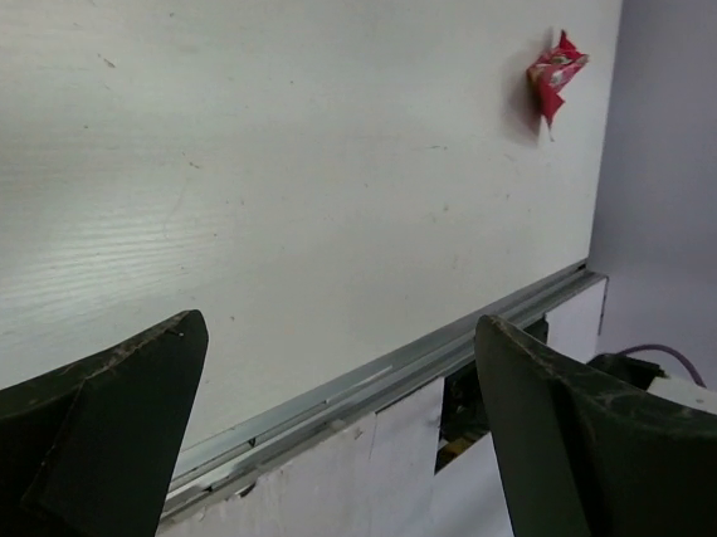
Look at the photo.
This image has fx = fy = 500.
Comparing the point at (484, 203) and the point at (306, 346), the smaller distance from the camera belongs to the point at (306, 346).
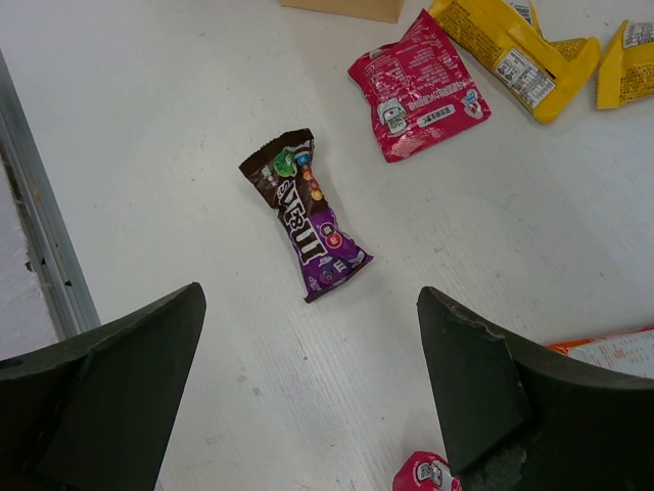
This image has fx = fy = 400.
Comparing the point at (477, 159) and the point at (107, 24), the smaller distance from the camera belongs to the point at (477, 159).
